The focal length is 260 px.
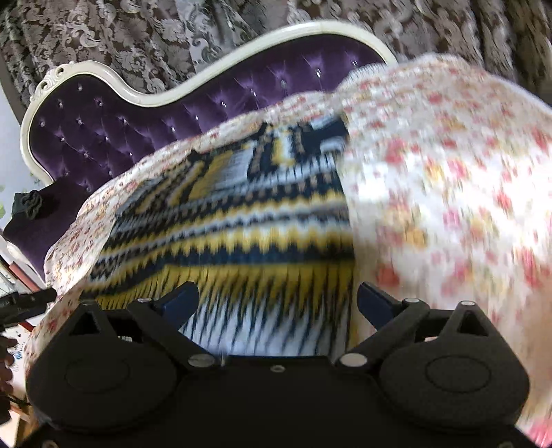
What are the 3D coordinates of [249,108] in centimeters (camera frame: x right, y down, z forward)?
(-8.0, -31.8, 64.0)

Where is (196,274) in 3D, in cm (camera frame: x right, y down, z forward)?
(-7.6, 4.3, 22.4)

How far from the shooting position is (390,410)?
0.04m

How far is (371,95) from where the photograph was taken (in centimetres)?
43.7

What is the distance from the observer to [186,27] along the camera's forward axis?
1.663ft

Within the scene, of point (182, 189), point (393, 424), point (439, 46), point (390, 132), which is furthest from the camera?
point (439, 46)

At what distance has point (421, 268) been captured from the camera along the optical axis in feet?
0.56

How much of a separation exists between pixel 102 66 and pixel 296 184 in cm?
85.0

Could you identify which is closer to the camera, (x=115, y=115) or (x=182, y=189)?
(x=182, y=189)

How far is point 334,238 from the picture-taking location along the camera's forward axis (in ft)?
0.69

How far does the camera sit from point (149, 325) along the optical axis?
7.0 centimetres

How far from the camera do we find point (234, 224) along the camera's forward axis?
0.887 ft

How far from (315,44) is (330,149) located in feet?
1.44

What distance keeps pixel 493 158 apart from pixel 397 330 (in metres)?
0.28

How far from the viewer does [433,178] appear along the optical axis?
237mm

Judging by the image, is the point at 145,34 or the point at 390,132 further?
the point at 145,34

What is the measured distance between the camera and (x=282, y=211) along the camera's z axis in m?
0.26

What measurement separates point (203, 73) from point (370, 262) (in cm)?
69.9

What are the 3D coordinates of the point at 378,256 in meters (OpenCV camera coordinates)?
(0.080, 0.024, 0.196)

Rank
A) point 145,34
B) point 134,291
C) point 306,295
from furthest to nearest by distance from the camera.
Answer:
point 145,34 → point 134,291 → point 306,295

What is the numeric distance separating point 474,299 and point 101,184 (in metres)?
1.00
